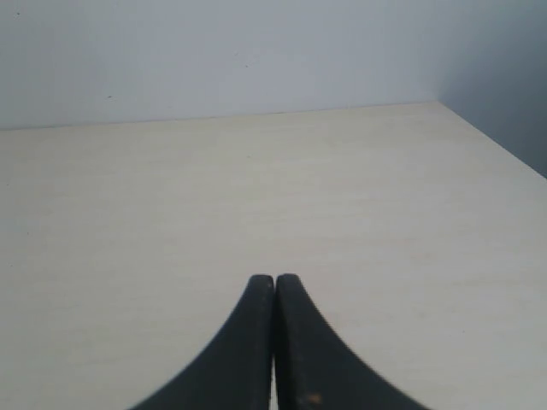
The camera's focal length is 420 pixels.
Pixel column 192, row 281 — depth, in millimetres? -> 362 mm
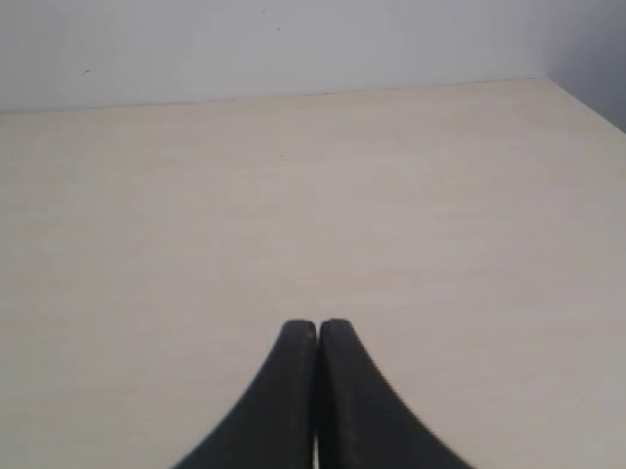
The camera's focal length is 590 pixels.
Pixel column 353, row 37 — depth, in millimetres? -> 615 mm
